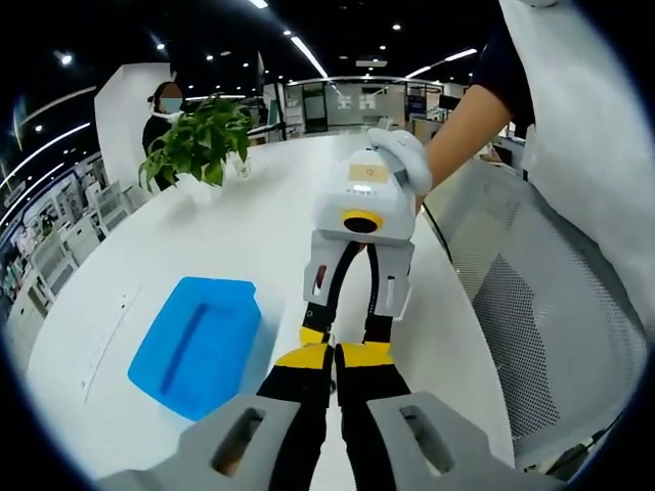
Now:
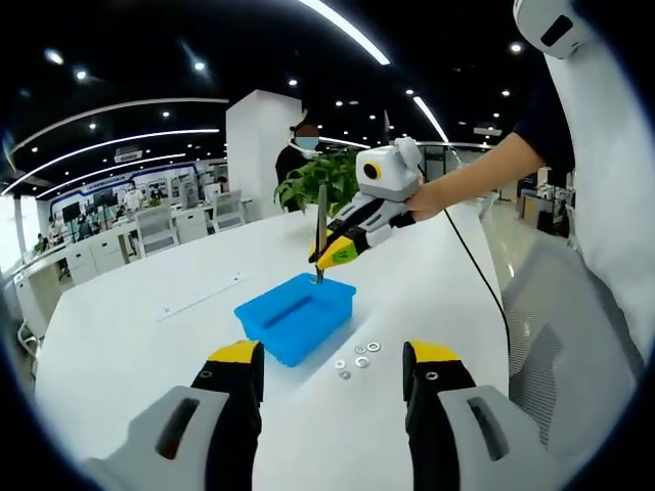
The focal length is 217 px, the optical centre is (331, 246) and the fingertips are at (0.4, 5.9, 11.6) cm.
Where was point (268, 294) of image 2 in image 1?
[157, 321]
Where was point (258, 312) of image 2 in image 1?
[153, 361]
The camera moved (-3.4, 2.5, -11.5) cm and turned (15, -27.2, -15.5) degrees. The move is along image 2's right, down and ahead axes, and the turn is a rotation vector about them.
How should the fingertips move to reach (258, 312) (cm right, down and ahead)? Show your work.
Match in image 1: (153, 361)
Lens distortion: too large to triangulate
Estimated depth ~ 33.0 cm
Right of the camera ~ -12.1 cm
Down from the camera ~ 10.9 cm
From the fingertips = (right, down, depth) - fingertips = (-12.1, 10.9, 33.0) - (0.4, 5.9, 11.6) = (-12.5, 5.0, 21.4) cm
Between the fingers? no
